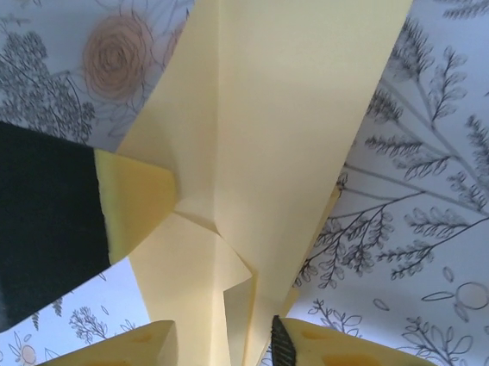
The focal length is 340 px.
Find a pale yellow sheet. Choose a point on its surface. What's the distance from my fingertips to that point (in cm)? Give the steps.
Where the fingertips would meet: pixel (226, 334), depth ≈ 9.3 cm
Pale yellow sheet: pixel (253, 112), depth ≈ 13.0 cm
Forward = object depth - fingertip depth = 13.0 - 9.3 = 3.7 cm
Right of the fingertips ≈ 1.1 cm
Down from the fingertips ≈ -7.2 cm
Straight-line distance = sqrt(forward^2 + right^2 + down^2) = sqrt(3.7^2 + 1.1^2 + (-7.2)^2) = 8.2 cm
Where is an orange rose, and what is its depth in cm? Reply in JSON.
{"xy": [117, 52], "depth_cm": 15.8}
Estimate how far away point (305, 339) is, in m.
0.076
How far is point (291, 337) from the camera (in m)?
0.077
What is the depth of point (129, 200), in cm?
10.5
